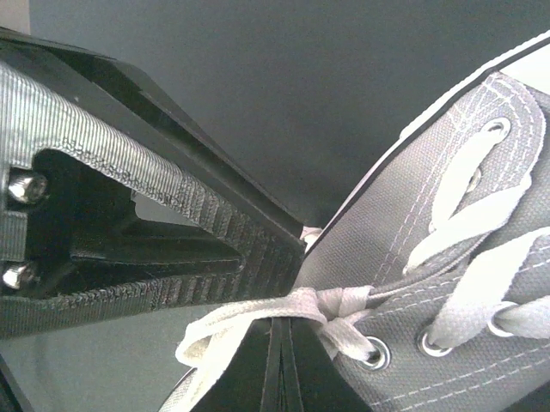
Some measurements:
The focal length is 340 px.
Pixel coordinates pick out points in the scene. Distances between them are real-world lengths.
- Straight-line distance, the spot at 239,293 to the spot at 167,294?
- approximately 1.7cm
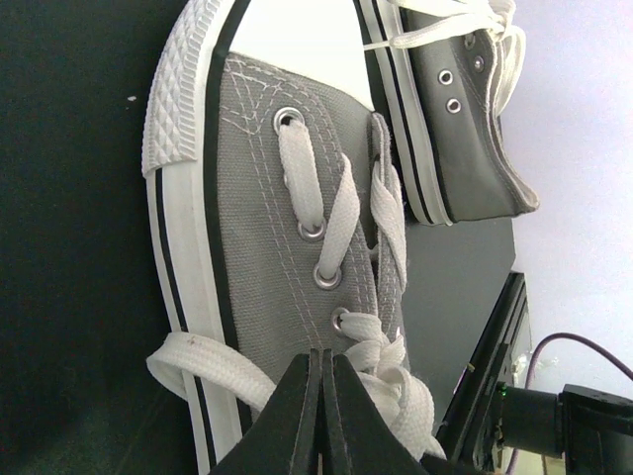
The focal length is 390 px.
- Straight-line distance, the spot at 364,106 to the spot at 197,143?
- approximately 6.5cm
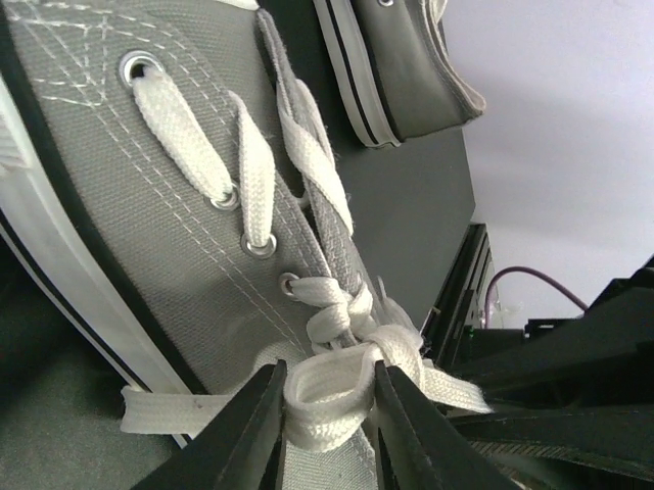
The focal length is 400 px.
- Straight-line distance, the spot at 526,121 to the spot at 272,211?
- approximately 57.3cm
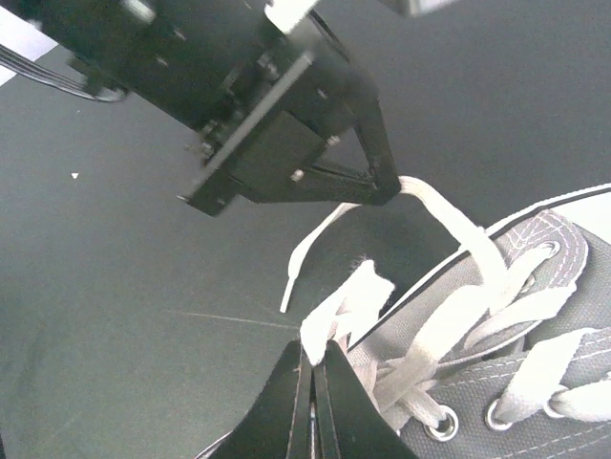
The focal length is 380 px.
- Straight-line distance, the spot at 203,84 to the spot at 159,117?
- approximately 22.7cm
